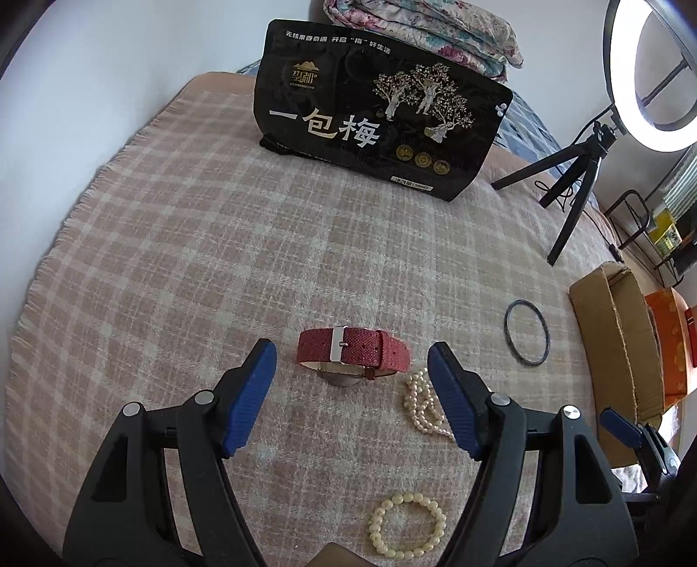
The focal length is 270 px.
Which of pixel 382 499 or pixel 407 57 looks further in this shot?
pixel 407 57

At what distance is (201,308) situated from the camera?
168 mm

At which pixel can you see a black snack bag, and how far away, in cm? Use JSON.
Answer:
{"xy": [375, 131], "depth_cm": 23.3}

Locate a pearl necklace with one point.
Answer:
(423, 408)

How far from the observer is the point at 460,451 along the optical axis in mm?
155

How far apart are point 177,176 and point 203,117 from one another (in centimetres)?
12.6

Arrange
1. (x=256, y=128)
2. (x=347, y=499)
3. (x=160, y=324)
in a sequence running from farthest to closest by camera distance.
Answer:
(x=256, y=128) > (x=160, y=324) > (x=347, y=499)

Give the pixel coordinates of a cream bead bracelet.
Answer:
[407,530]

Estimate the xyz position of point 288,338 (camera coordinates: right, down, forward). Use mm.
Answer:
(-41, 43, 173)

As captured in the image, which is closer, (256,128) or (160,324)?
(160,324)

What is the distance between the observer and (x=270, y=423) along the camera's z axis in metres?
0.144

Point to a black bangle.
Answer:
(526, 333)

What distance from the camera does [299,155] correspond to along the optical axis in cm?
26.7

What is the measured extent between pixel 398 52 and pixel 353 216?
0.159m

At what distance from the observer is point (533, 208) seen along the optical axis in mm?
337

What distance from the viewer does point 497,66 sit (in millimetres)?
658

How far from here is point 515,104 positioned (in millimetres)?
799

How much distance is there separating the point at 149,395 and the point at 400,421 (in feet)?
0.566

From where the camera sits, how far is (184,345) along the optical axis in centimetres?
15.3

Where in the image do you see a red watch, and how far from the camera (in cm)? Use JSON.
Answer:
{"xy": [353, 354], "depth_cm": 12.6}

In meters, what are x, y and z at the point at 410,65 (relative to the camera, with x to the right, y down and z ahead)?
(0.053, -0.180, 0.175)

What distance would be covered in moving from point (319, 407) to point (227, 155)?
0.841 feet
